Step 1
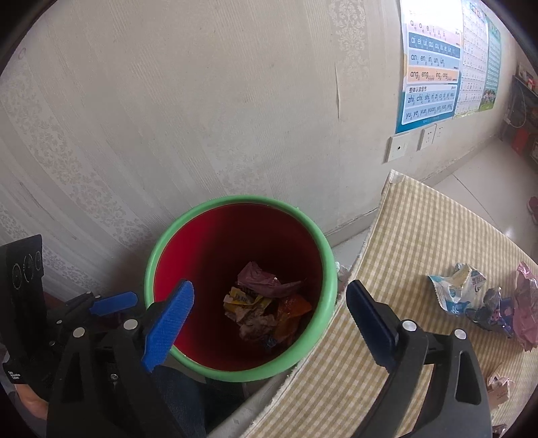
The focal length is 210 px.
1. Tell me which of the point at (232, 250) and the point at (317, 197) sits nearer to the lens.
the point at (232, 250)
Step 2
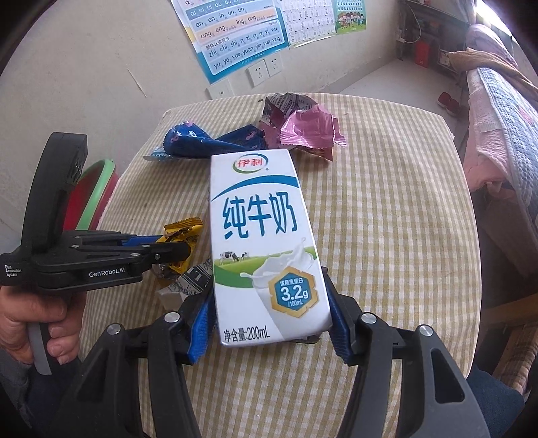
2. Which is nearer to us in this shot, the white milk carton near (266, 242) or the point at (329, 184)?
the white milk carton near (266, 242)
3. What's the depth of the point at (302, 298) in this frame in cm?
around 8.8 cm
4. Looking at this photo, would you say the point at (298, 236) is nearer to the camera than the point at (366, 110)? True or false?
true
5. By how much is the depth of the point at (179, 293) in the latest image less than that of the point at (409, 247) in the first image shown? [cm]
8.7 cm
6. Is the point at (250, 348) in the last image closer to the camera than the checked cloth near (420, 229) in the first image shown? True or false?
true
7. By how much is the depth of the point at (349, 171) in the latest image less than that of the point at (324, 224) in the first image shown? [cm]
41.6 cm
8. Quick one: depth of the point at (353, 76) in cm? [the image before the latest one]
around 28.3 cm
